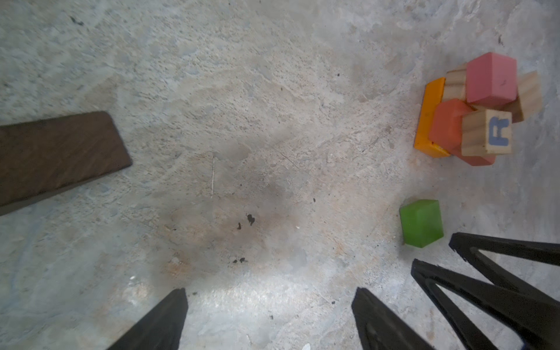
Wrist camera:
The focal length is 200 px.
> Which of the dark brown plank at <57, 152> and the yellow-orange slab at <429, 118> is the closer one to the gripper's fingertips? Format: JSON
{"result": "dark brown plank"}
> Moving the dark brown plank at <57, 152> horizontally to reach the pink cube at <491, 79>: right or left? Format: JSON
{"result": "right"}
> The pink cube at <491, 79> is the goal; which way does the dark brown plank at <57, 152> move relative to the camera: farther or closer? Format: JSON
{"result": "farther"}
